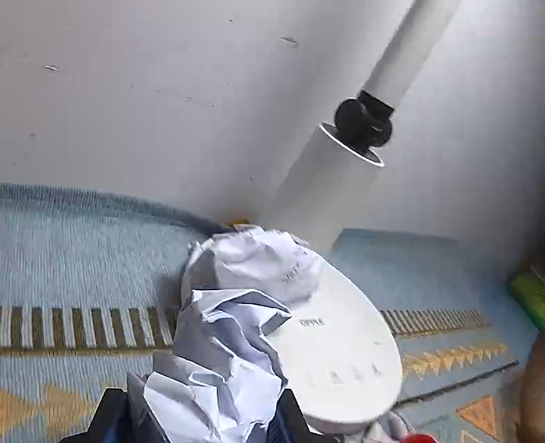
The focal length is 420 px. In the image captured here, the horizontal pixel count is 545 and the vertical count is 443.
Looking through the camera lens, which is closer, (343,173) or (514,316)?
(343,173)

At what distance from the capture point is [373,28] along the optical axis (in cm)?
27.6

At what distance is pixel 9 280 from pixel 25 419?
81 millimetres

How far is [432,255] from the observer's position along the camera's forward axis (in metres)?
0.480

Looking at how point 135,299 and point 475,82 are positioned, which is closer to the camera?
point 135,299

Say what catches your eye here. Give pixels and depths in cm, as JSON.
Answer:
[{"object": "crumpled paper ball", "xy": [221, 424], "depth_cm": 8.9}]

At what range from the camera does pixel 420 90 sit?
334 millimetres

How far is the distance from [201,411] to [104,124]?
0.195m

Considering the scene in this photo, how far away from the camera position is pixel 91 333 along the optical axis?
18.6cm

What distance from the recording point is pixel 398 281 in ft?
1.374

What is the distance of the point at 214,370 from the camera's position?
0.102 m

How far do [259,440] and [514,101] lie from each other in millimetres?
454

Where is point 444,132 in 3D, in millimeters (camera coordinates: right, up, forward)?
(167, 89, 380)

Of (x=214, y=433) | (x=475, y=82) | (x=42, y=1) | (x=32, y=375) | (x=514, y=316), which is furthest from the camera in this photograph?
(x=514, y=316)

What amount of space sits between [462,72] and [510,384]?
0.315 meters

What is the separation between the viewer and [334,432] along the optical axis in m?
0.205

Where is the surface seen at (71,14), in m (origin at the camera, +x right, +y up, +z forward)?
(-0.098, 0.114, 0.186)

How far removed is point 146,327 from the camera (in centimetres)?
20.8
